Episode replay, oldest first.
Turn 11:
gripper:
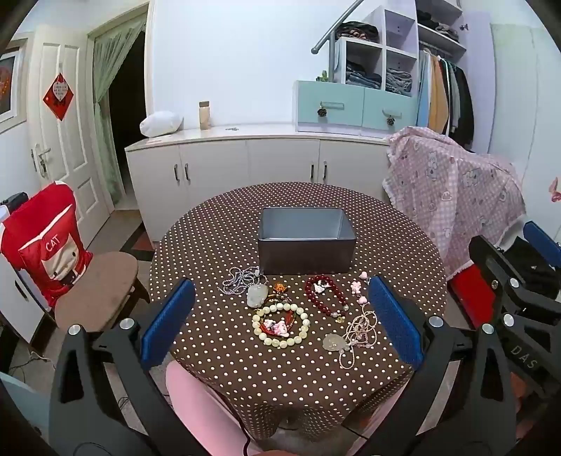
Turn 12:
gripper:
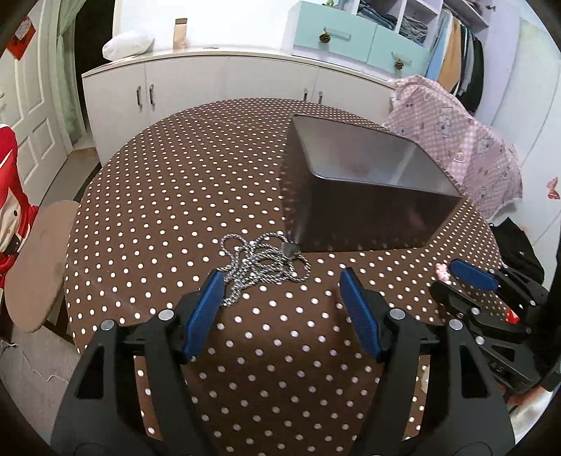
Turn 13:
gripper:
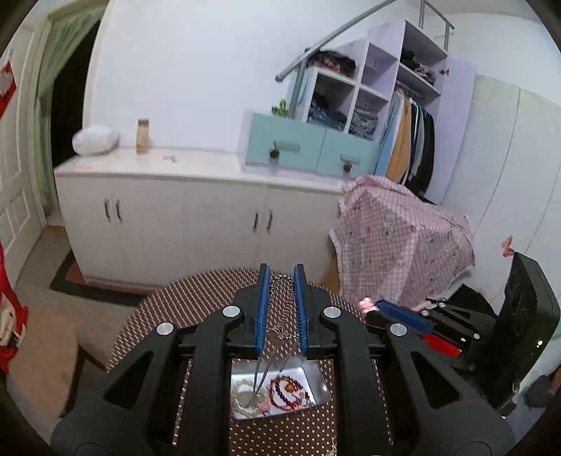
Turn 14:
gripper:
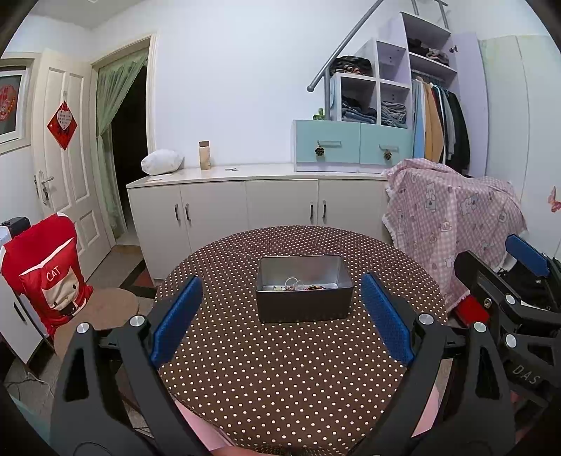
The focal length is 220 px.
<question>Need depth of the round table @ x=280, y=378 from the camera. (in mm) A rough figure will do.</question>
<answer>214</answer>
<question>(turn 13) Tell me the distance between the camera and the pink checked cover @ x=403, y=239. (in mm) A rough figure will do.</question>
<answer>787</answer>
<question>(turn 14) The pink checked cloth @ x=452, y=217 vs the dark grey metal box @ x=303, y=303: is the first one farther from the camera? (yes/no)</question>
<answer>yes</answer>
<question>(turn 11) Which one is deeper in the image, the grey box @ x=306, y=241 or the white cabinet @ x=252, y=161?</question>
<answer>white cabinet</answer>
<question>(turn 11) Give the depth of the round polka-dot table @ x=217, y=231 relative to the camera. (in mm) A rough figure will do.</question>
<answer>423</answer>
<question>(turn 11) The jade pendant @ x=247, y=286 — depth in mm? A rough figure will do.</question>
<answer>301</answer>
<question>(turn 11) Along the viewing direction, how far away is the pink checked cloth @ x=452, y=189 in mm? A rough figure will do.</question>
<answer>663</answer>
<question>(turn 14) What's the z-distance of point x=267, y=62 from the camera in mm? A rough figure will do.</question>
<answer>1240</answer>
